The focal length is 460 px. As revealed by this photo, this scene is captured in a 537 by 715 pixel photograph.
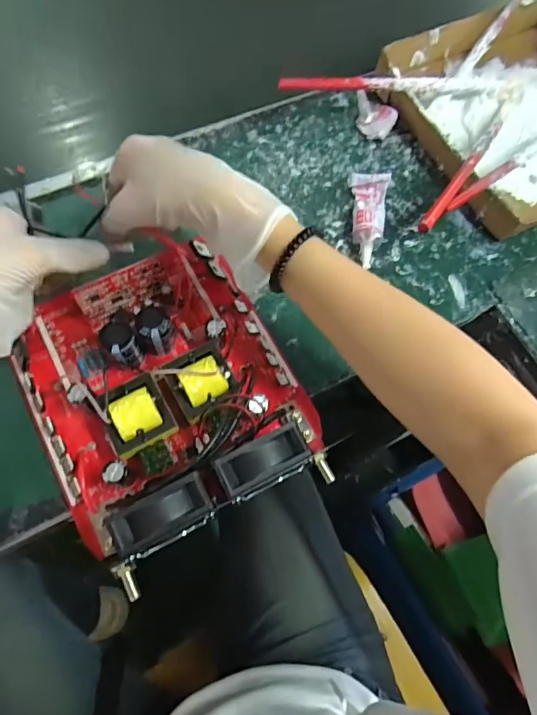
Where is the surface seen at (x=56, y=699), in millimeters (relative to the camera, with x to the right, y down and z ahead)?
(-205, 331, 444)

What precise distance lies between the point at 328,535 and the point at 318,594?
0.072m

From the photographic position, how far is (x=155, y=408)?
31.2 centimetres

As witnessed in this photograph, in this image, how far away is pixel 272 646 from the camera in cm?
45.7

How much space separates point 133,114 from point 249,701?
3.493 feet

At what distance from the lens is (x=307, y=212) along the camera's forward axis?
1.356ft

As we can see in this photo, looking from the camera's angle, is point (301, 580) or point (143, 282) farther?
point (301, 580)

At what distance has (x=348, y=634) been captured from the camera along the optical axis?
0.465 m

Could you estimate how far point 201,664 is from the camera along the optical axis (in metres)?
0.544

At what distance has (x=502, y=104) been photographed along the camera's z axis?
17.97 inches

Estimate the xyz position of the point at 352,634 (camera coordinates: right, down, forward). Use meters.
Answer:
(0.086, 0.282, 0.469)

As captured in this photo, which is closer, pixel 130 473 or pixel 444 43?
pixel 130 473

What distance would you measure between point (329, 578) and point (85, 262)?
1.306 ft

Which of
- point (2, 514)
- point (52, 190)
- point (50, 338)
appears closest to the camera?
point (2, 514)

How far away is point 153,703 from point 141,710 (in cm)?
1.2

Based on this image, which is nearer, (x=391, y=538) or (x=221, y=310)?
(x=221, y=310)

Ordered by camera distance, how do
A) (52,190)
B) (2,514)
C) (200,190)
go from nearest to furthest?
(200,190), (2,514), (52,190)

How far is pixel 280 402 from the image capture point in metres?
0.354

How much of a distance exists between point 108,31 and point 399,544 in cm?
110.2

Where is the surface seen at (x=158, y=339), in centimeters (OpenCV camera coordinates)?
(-7.8, -1.3, 32.7)

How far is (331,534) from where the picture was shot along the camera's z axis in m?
0.541

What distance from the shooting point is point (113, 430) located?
0.308 meters
